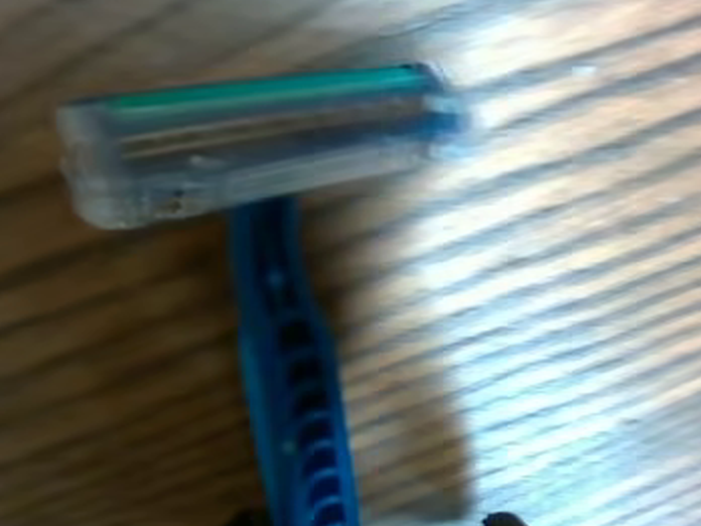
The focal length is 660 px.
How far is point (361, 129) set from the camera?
80 mm

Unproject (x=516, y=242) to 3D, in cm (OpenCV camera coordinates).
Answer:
(2.3, -0.3, 9.2)

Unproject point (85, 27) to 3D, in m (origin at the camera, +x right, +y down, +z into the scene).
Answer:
(-0.031, -0.028, 0.080)

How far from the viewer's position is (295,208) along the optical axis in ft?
0.28

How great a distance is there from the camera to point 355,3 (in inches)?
3.23

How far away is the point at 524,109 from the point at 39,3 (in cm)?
6.0

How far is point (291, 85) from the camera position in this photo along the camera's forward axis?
3.10 inches

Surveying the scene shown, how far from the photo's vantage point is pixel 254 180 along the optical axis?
0.258 feet

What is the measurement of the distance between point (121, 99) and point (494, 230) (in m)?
0.05

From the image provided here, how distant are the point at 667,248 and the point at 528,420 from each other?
33 mm

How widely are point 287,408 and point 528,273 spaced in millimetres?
39

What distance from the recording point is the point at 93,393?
0.09 meters

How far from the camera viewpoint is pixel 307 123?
78 millimetres

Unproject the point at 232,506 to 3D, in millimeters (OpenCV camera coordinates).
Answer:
(-18, 37, 98)

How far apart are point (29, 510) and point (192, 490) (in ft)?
0.08

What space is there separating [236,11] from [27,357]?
0.05 meters

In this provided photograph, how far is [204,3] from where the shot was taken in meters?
0.08

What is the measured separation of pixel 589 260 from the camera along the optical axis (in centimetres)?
9.4

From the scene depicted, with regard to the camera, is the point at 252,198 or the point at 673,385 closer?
the point at 252,198

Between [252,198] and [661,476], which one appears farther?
[661,476]
